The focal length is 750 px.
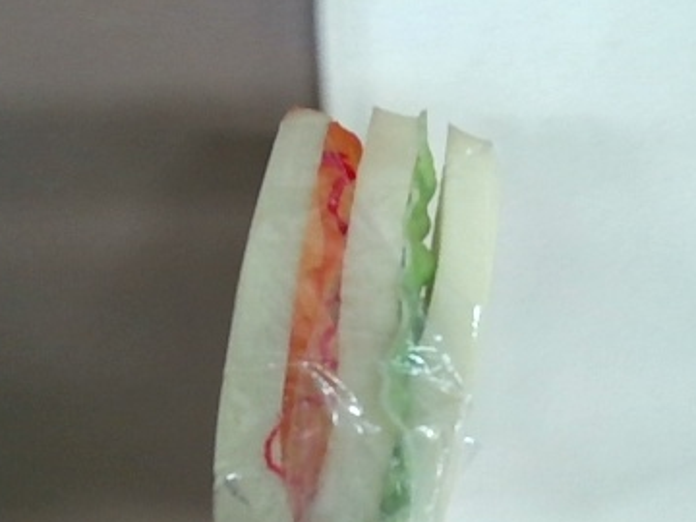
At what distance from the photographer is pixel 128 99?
0.253 m

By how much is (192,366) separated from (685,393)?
7.33 inches

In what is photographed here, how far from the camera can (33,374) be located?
283 mm

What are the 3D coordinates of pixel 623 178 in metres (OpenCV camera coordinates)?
(0.094, -0.028, 0.251)

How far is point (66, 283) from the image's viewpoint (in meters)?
0.272

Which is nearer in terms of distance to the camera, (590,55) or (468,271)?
(468,271)

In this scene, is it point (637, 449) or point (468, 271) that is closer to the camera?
point (468, 271)

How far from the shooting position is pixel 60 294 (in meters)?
0.273

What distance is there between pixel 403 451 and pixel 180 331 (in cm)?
17.2

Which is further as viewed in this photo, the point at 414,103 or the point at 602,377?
the point at 602,377

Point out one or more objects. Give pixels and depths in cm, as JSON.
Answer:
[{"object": "sandwich", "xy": [348, 391], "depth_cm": 12.1}]

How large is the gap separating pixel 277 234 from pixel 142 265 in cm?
14.1

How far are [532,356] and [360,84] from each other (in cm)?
11.4

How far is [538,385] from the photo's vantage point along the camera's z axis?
27.4 cm

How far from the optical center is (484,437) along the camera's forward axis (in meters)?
0.280

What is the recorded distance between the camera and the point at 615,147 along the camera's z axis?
0.248m

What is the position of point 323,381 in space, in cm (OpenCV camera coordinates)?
(-0.4, 2.0, 12.2)

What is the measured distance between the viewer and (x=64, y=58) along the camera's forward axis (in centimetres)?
25.1
